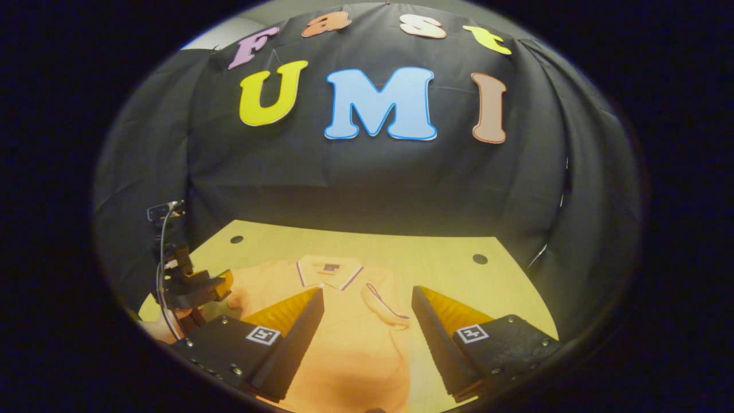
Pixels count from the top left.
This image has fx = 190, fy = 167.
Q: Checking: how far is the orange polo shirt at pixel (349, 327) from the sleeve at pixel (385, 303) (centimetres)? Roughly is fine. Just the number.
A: 10
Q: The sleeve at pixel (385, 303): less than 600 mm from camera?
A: Yep.
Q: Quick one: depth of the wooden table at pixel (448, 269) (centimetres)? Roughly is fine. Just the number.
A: 45
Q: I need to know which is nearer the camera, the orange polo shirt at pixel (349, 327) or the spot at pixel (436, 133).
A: orange polo shirt at pixel (349, 327)
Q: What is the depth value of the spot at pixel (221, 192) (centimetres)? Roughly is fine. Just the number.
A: 62
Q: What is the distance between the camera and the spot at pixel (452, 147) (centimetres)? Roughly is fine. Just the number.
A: 48
